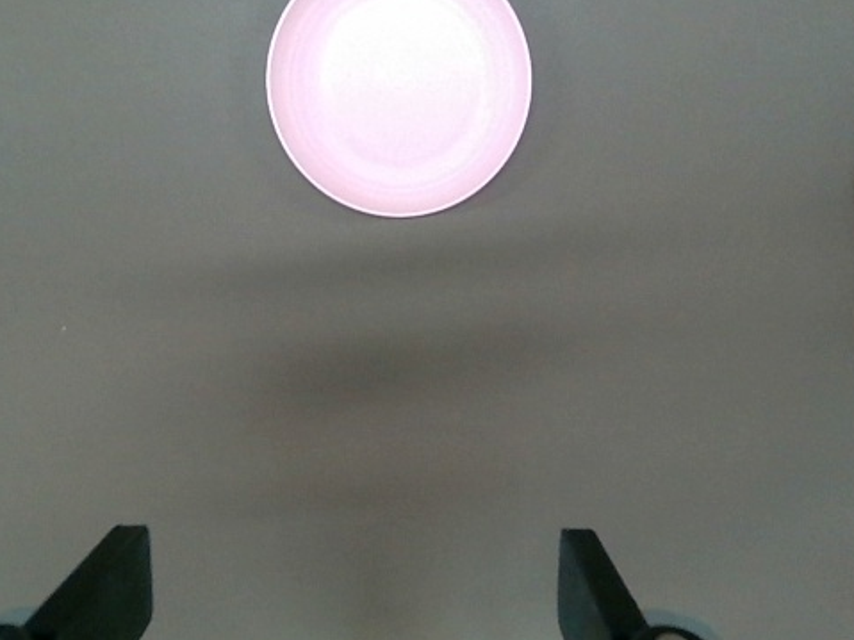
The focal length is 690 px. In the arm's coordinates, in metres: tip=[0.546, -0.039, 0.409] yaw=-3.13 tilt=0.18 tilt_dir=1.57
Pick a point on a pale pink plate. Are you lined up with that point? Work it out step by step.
Pale pink plate: pixel (400, 81)
Going straight down, the gripper lands at: (389, 225)
Error right in the picture ≈ 0.010 m
Error up in the picture ≈ 0.112 m
Picture right, in the arm's axes = (cos(yaw), sin(yaw)) = (cos(-3.13), sin(-3.13)) = (-1.000, -0.012)
Picture up, in the arm's axes = (-sin(yaw), cos(yaw)) = (0.012, -1.000)
Move = error right * picture right + error up * picture up = 0.010 * (-1.000, -0.012) + 0.112 * (0.012, -1.000) = (-0.009, -0.112) m
New position = tip + move = (0.546, -0.039) + (-0.009, -0.112) = (0.537, -0.151) m
Length of the move = sqrt((-0.009)^2 + (-0.112)^2) = 0.112 m
Lined up (within 0.02 m)? 0.112 >= 0.02, so no
